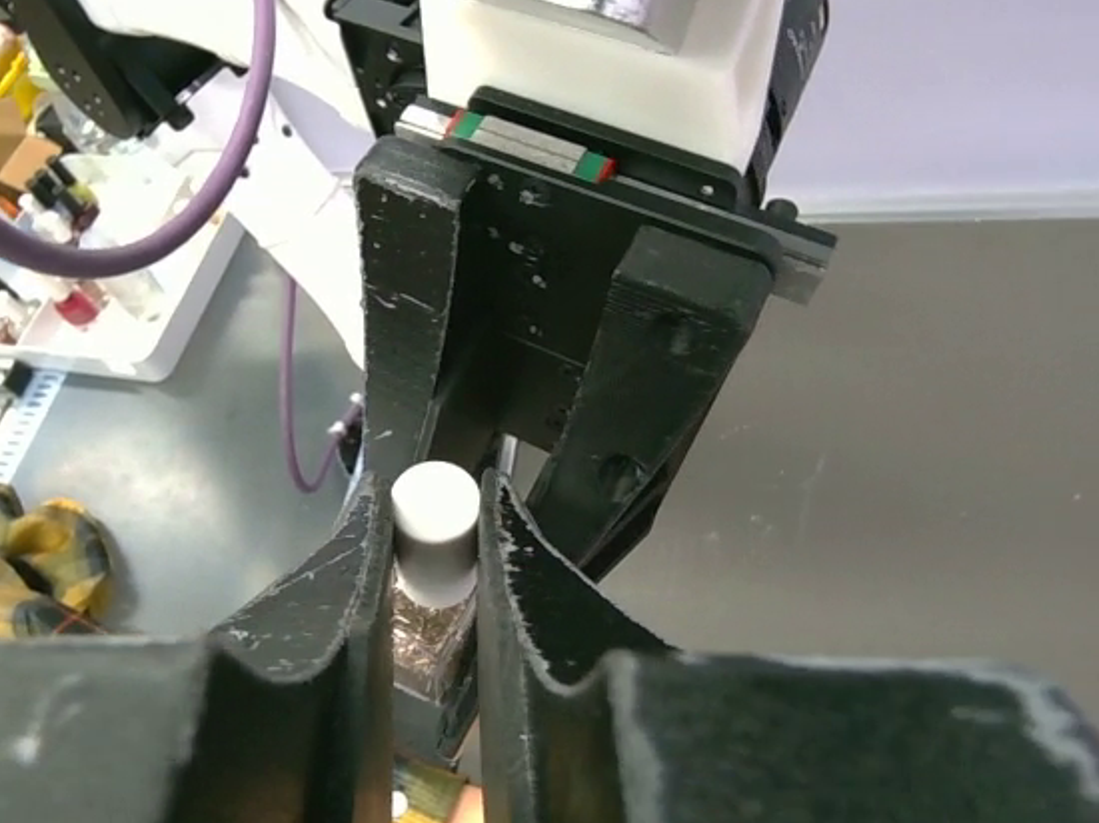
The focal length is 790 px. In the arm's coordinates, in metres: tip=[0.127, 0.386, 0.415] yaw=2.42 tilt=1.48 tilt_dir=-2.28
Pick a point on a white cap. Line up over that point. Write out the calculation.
White cap: pixel (434, 492)
Spot straight below the gripper: (588, 785)
Gap right in the picture ~ 0.002 m
Gap up in the picture ~ -0.008 m, after correcting for the viewing angle (in raw pixels, the point is above the landing spot)
Picture right, in the arm's axes = (cos(yaw), sin(yaw)) = (cos(2.42), sin(2.42)) = (-0.751, 0.661)
Picture up, in the arm's axes = (-sin(yaw), cos(yaw)) = (-0.661, -0.751)
Move = gap right * picture right + gap up * picture up = 0.002 * (-0.751, 0.661) + (-0.008) * (-0.661, -0.751) = (0.004, 0.007) m
New position = tip + move = (0.127, 0.386) + (0.004, 0.007) = (0.131, 0.393) m
Distance to move = sqrt(0.004**2 + 0.007**2) = 0.008 m
Lined up already (within 0.02 m)? 0.008 < 0.02, so yes
